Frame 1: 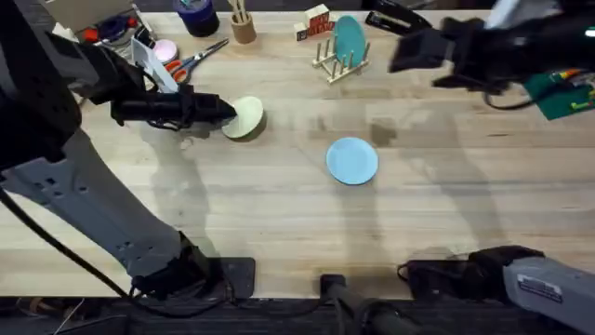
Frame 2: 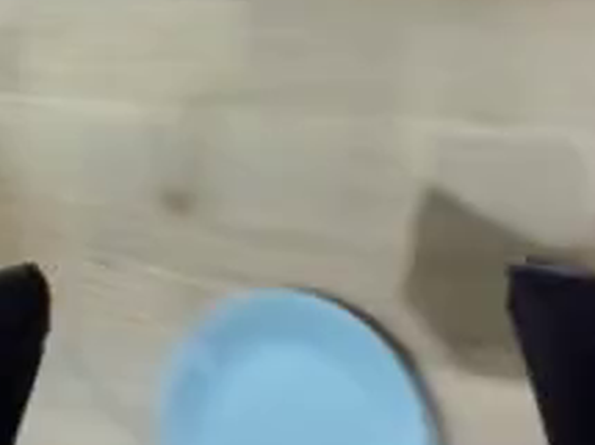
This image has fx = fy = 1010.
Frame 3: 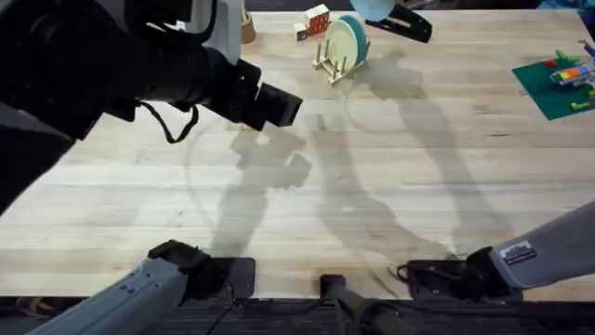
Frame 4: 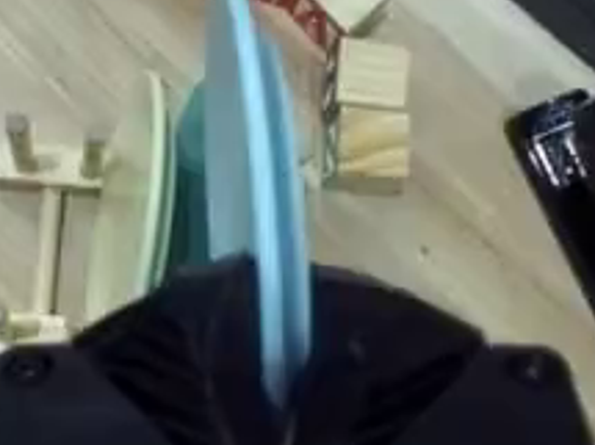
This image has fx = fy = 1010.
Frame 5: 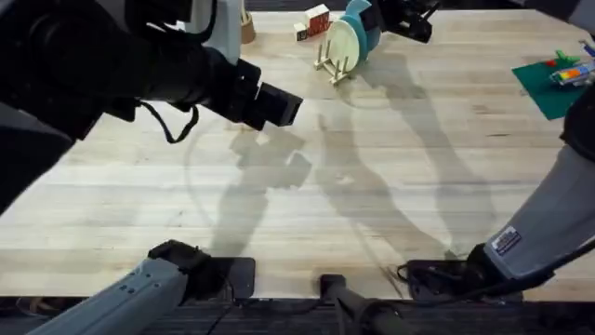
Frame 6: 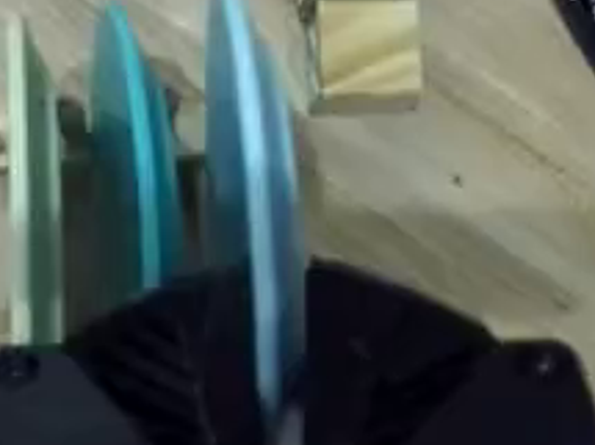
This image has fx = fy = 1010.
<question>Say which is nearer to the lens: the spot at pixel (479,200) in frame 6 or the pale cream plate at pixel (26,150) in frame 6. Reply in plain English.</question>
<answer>That would be the pale cream plate at pixel (26,150) in frame 6.</answer>
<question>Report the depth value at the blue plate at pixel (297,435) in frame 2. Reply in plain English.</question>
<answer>0.393 m from the camera.</answer>
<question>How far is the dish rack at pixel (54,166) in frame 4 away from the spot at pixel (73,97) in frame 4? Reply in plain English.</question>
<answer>Roughly 0.039 m.</answer>
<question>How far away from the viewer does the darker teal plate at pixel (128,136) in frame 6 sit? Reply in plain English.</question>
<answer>Estimated at 0.215 m.</answer>
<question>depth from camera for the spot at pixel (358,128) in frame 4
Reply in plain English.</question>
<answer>About 0.414 m from the camera.</answer>
